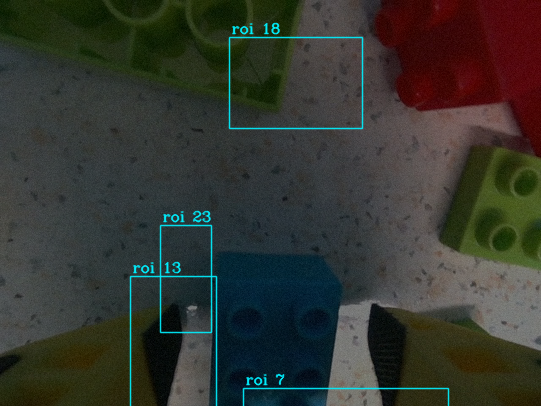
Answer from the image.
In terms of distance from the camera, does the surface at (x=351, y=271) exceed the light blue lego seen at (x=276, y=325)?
yes
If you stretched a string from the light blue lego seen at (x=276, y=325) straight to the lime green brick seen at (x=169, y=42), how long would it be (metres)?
They're about 0.072 m apart.
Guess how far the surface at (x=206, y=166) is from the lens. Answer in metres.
About 0.090 m from the camera.
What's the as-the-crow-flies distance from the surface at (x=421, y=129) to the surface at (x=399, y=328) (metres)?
approx 0.056 m
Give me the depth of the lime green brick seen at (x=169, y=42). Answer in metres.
Estimated at 0.077 m.
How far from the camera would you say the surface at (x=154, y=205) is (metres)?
0.091 m.
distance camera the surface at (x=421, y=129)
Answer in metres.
It's roughly 0.095 m from the lens.
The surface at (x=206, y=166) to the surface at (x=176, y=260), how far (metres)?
Looks like 0.029 m.
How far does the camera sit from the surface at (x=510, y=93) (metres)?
About 0.064 m from the camera.
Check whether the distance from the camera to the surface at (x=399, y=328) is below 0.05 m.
no
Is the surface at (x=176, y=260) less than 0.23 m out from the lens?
yes
